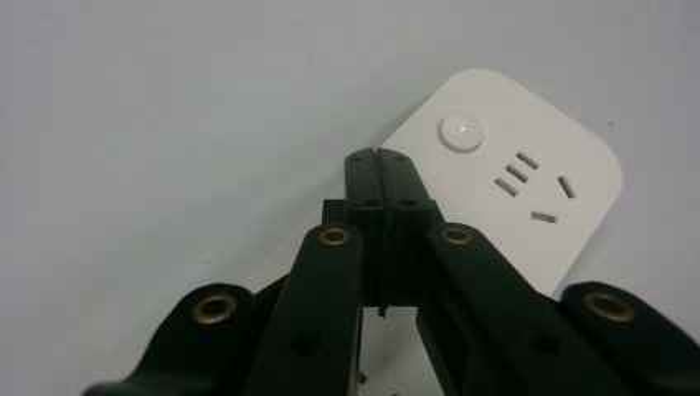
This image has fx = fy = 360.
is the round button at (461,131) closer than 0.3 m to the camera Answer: yes
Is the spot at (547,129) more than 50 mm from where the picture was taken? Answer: yes
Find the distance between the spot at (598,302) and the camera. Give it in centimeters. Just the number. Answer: 6
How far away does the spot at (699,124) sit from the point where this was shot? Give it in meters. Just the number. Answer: 0.16
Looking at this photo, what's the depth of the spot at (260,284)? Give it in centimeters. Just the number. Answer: 9
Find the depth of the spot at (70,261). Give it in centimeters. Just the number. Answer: 13
